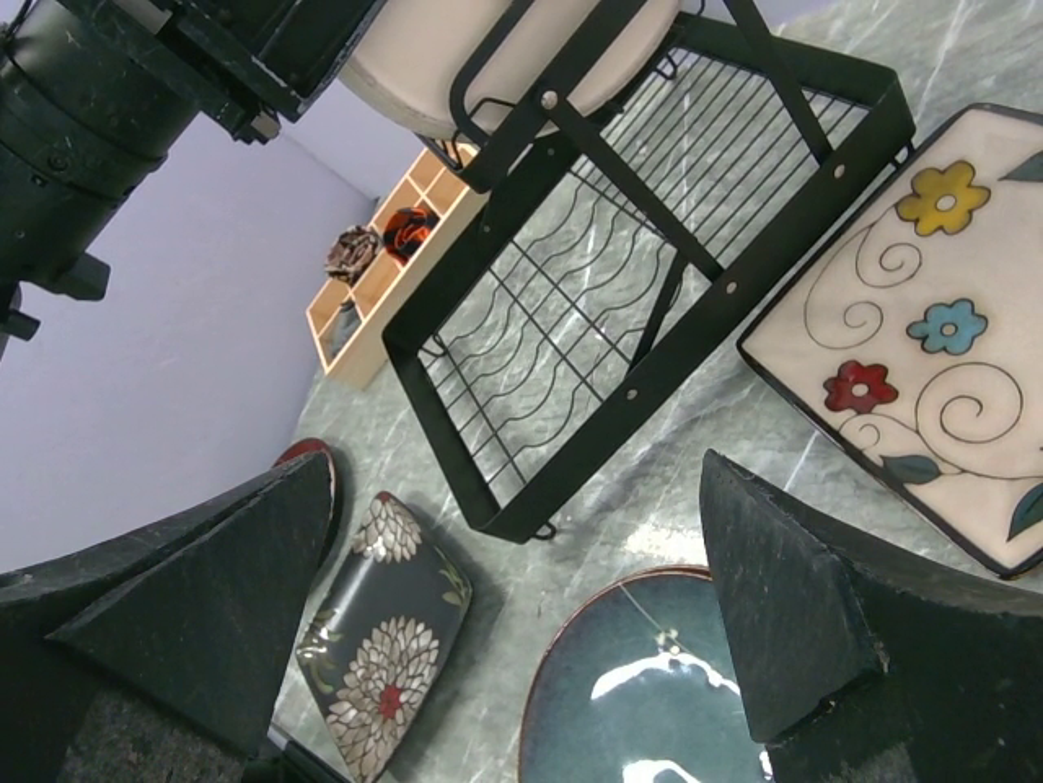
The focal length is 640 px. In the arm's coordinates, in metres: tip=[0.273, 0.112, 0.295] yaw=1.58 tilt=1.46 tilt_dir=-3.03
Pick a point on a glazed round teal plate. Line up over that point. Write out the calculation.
Glazed round teal plate: pixel (636, 702)
Going straight down, the gripper lands at: (880, 633)
Offset right in the image ~ -0.146 m
Offset up in the image ~ -0.023 m
Image right, in the arm's axes = (cos(yaw), sin(yaw)) = (cos(1.58), sin(1.58)) = (-0.009, 1.000)
Image up, in the arm's axes = (-sin(yaw), cos(yaw)) = (-1.000, -0.009)
Move = offset right * image right + offset up * image up = -0.146 * (-0.009, 1.000) + (-0.023) * (-1.000, -0.009) = (0.024, -0.146) m
New position = tip + move = (0.273, 0.112) + (0.024, -0.146) = (0.297, -0.034) m
Distance to move = sqrt(0.024**2 + (-0.146)**2) = 0.148 m
Lined up already (within 0.02 m)? 0.148 >= 0.02, so no
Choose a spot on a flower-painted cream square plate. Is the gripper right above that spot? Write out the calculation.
Flower-painted cream square plate: pixel (900, 338)
Going straight down, the gripper lands at: (880, 633)
Offset right in the image ~ 0.051 m
Offset up in the image ~ 0.161 m
Image right, in the arm's axes = (cos(yaw), sin(yaw)) = (cos(1.58), sin(1.58)) = (-0.009, 1.000)
Image up, in the arm's axes = (-sin(yaw), cos(yaw)) = (-1.000, -0.009)
Move = offset right * image right + offset up * image up = 0.051 * (-0.009, 1.000) + 0.161 * (-1.000, -0.009) = (-0.161, 0.050) m
New position = tip + move = (0.273, 0.112) + (-0.161, 0.050) = (0.112, 0.162) m
Distance to move = sqrt((-0.161)**2 + 0.050**2) = 0.169 m
Lined up (within 0.02 m)? 0.169 >= 0.02, so no
